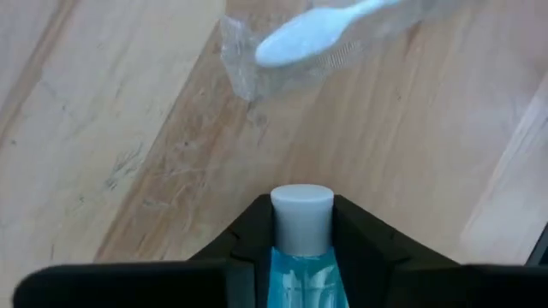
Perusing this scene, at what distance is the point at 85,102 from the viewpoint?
9.0 centimetres

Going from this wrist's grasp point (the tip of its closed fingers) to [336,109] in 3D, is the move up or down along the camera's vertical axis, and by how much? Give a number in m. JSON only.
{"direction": "up", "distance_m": 0.037}

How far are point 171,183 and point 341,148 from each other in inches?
2.51

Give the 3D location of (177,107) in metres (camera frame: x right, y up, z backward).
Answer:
(-0.034, 0.017, -0.095)

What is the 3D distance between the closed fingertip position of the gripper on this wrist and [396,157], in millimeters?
42

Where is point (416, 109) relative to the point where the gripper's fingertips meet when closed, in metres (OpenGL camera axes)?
(0.046, 0.038, -0.001)

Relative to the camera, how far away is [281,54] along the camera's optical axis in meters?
0.091

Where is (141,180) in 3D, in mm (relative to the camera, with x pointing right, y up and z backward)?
(-46, -8, -95)

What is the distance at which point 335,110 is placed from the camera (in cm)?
10.5

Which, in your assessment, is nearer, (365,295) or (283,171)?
(365,295)

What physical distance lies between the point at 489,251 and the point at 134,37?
6.64 inches

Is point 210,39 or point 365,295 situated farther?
point 210,39

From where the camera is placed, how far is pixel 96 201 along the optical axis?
0.306 feet

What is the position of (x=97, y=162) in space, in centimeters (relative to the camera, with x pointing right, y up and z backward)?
(-6.0, -0.2, -9.2)

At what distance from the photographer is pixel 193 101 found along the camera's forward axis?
0.096 meters

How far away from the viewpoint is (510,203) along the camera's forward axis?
0.406ft

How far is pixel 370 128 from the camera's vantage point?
0.108 m

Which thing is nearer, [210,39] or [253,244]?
[253,244]

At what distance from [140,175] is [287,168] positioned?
2.03 inches

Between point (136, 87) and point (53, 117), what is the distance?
28 mm

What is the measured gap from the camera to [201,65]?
95 millimetres

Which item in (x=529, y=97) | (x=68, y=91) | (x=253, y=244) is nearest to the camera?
(x=253, y=244)

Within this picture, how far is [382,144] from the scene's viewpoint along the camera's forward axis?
0.361ft

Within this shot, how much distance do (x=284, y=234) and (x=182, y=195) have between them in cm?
3.8

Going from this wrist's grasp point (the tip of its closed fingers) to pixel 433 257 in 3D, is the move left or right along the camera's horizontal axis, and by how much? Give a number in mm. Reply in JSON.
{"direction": "right", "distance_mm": 25}

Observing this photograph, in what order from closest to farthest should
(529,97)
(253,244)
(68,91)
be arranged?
(253,244), (68,91), (529,97)

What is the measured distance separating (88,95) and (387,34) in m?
0.109
